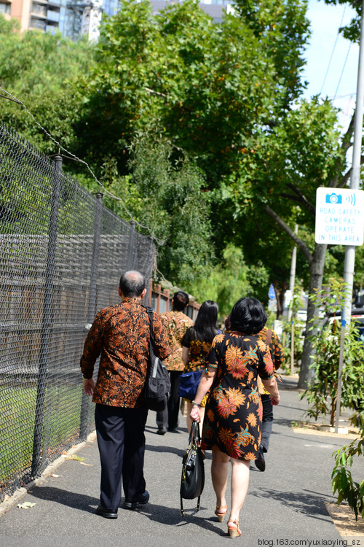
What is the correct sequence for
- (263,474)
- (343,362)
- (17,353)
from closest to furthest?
(17,353) < (263,474) < (343,362)

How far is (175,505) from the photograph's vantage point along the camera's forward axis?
5.36m

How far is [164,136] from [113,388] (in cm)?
1389

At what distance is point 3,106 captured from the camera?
2467 cm

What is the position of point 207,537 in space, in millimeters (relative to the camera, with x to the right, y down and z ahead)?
(170, 1736, 4594)

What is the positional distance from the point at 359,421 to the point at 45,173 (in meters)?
3.27

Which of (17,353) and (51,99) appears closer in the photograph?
(17,353)

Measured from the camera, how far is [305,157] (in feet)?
51.9

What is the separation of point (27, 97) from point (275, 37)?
395 inches

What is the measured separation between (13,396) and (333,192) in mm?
6436

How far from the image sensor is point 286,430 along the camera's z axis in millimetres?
10328

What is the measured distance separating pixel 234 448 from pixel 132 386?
83 cm

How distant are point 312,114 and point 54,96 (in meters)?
10.9

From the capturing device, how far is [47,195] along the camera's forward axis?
5512 mm

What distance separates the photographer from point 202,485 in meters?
4.84

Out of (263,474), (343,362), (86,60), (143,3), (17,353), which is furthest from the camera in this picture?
(86,60)

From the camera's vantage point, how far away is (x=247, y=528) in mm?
4875

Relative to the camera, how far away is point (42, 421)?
18.5 ft

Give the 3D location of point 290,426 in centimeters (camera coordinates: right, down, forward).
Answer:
(168, 238, 1085)

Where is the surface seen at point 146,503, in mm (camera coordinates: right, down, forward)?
(-270, 1755, 5320)

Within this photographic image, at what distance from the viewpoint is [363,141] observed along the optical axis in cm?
1647

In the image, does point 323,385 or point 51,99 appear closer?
point 323,385

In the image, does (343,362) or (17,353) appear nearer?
(17,353)
